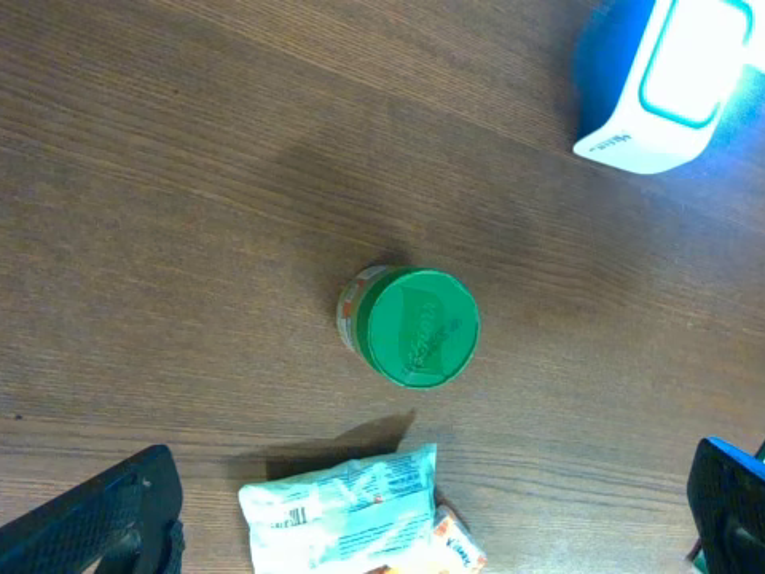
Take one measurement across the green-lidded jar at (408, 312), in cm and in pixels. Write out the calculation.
Physical size ≈ 6.5 cm
Opposite edges: (408, 267), (408, 386)
Size in the image = 386 − 267 = 119 px
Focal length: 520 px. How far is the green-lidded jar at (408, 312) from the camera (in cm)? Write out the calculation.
Distance = focal length × physical size / size in the image = 520 × 6.5 / 119 = 28.4 cm
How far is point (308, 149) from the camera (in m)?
0.331
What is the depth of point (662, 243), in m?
0.451
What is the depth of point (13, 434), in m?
0.281
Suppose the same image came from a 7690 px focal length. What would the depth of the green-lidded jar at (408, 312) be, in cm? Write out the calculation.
Distance = focal length × physical size / size in the image = 7690 × 6.5 / 119 = 420.0 cm
